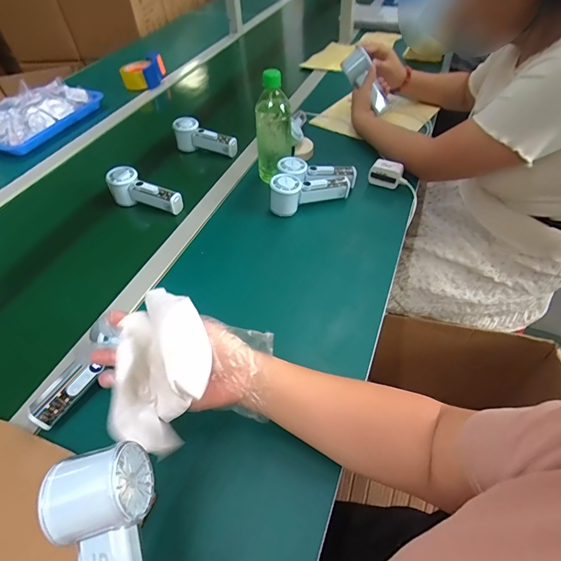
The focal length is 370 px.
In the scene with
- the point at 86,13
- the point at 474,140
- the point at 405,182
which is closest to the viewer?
the point at 474,140

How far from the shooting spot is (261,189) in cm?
74.5

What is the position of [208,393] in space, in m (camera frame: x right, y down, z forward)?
(-0.072, 0.113, 0.372)

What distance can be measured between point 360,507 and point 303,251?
0.44 m

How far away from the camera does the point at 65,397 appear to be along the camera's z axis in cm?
44.0

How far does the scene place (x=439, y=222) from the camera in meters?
0.87

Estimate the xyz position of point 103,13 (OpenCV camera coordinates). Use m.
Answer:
(-0.852, -1.287, 1.786)

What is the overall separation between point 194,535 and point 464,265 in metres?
0.70

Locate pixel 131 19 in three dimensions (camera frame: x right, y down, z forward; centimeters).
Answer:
(-72.7, -127.7, 181.2)

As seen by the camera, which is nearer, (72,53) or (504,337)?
(504,337)

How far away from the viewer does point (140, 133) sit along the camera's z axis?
1.16 m

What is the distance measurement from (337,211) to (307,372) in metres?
0.40

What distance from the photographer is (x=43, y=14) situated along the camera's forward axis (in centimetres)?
176.8

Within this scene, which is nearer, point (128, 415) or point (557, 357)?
point (128, 415)

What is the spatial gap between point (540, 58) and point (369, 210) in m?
0.34

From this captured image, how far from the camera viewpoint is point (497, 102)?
0.61 metres

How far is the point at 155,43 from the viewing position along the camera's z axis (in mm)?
1665

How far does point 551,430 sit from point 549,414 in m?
0.02

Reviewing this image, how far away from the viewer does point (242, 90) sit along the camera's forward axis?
168.6 centimetres

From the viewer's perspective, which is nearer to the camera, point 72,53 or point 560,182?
point 560,182

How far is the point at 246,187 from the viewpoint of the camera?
737 mm

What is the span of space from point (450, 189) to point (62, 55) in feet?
6.80

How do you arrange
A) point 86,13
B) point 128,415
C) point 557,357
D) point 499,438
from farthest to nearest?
1. point 86,13
2. point 557,357
3. point 128,415
4. point 499,438
